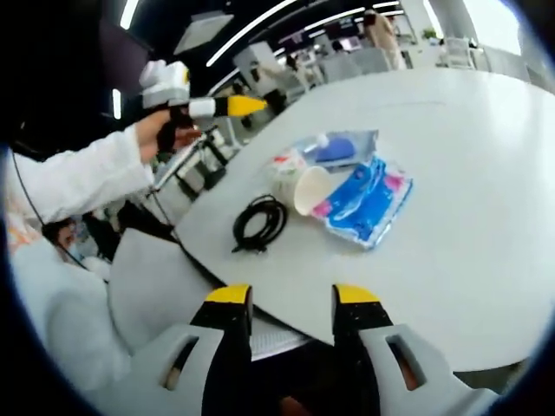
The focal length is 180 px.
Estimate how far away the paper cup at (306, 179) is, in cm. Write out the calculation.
True span ≈ 7.5 cm
Edge pixels: (284, 202), (320, 166)
Span in the image = √((320 - 284)² + (202 - 166)²) = 51 px
Distance from the camera = focal length × true span / span in the image = 180 × 7.5 / 51 = 26.5 cm
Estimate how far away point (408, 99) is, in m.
0.404
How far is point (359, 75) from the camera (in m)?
0.896
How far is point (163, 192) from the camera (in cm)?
155.4
